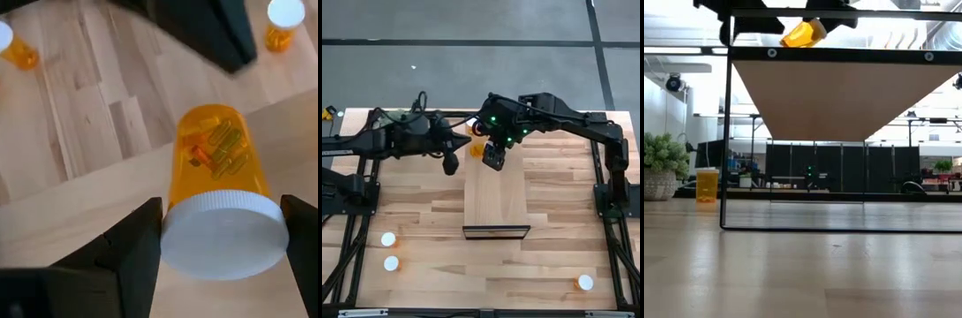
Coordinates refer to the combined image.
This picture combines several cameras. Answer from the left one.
Quick one: depth of the tilted medicine bottle at pixel x=219, y=180, in cm? Answer in a sentence.
The tilted medicine bottle at pixel x=219, y=180 appears at a camera distance of 10.2 cm.

Work out how far the point at x=26, y=187 is from the camera's viewpoint. (Unit: cm) Answer in a sentence.
Along the camera's viewing axis, the point at x=26, y=187 is 44.5 cm out.

Now determine: the point at x=177, y=303 or the point at x=285, y=32, which is farther from the camera? Answer in a sentence.
Depth comparison of the point at x=177, y=303 and the point at x=285, y=32: the farther is the point at x=285, y=32.

Need depth of the point at x=292, y=32 from the camera. (Unit: cm) Use a full sentence.
The camera's distance to the point at x=292, y=32 comes out to 34.8 cm.

depth from camera for the point at x=114, y=201
(Unit: cm) Tell me briefly.
The camera depth at the point at x=114, y=201 is 25.9 cm.

Camera distance of the point at x=307, y=304, in cm? Answer in a sentence.
The distance between the lens and the point at x=307, y=304 is 7.9 cm.

